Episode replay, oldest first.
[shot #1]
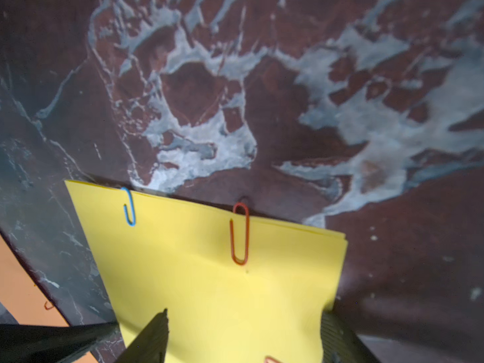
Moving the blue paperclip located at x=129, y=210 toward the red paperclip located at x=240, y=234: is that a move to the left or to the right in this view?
Right
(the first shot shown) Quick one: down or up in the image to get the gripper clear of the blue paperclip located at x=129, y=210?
Down
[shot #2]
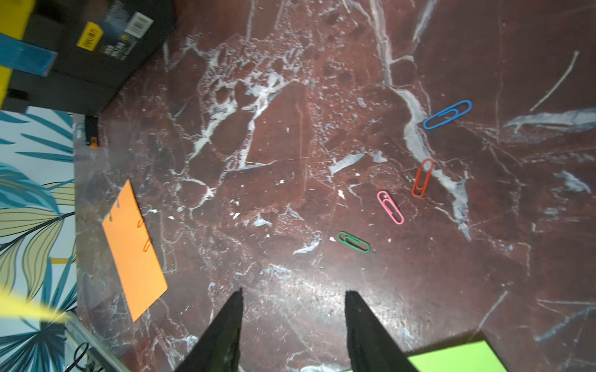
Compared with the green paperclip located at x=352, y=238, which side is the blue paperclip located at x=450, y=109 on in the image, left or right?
Right
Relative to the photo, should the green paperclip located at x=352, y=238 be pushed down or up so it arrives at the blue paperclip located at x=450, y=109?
Up
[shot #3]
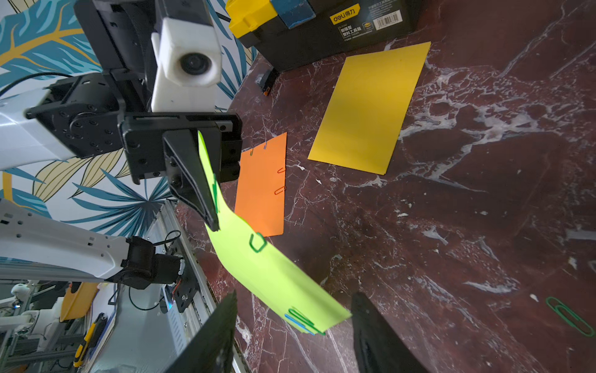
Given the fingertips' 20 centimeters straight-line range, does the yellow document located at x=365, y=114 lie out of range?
Yes
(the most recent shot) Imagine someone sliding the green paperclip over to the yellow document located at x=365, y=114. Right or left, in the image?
Right
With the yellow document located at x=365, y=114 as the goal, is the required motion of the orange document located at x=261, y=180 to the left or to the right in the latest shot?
Right
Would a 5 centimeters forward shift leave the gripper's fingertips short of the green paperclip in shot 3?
No
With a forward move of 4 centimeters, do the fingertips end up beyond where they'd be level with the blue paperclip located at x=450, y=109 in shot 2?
No
